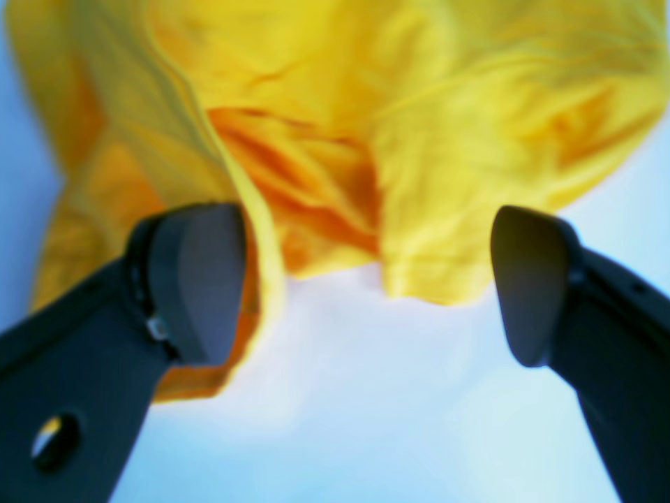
> In this photo, does the shirt at pixel (351, 133) lie less than 9 cm from the point the shot was taken from? Reply YES or NO.
NO
> Give the 3D distance separating pixel (229, 226) and the shirt at pixel (351, 133).
9.4 cm
> Which is the closer of the two, pixel (633, 158) or pixel (517, 106)?
Pixel (517, 106)
> What's the straight distance from pixel (633, 158) over to pixel (517, 106)?
11.1 cm
